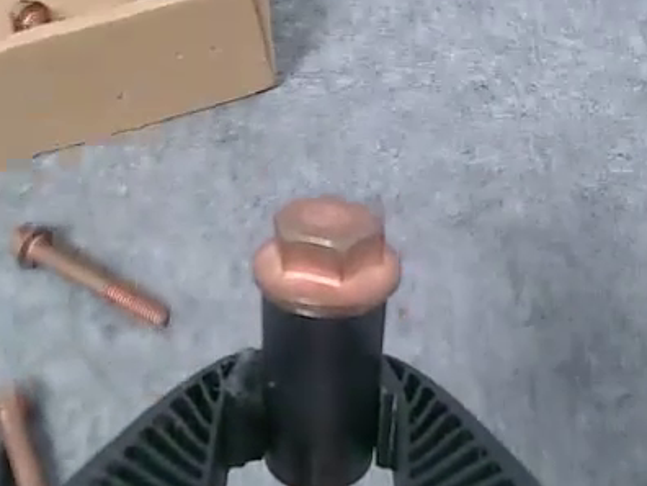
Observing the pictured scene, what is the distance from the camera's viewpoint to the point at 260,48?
325 millimetres

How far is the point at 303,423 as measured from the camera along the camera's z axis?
11.6cm

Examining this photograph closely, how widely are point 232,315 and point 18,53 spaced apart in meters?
0.131

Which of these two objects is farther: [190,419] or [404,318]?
[404,318]

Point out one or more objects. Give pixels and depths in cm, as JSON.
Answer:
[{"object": "black sleeve", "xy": [319, 357], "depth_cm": 11.1}, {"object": "copper bolt", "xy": [325, 256], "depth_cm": 10.6}]

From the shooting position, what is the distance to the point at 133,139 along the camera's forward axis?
13.74 inches

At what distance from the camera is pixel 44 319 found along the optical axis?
312 mm

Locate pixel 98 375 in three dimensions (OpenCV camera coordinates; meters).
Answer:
(-0.089, 0.053, 0.299)

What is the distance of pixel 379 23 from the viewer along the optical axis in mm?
366

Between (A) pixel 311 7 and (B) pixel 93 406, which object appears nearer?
(B) pixel 93 406

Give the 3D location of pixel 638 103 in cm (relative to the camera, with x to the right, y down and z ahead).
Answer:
(14.3, -6.3, 33.0)

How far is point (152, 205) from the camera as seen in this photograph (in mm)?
332

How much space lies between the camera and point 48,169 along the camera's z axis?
346 millimetres

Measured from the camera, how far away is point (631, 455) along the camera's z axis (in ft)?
0.869

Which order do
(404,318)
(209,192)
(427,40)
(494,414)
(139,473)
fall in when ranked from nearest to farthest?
(139,473) → (494,414) → (404,318) → (209,192) → (427,40)

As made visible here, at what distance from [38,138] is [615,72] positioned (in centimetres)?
26.5

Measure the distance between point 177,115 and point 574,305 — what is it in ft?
0.648

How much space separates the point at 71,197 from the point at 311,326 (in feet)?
0.844
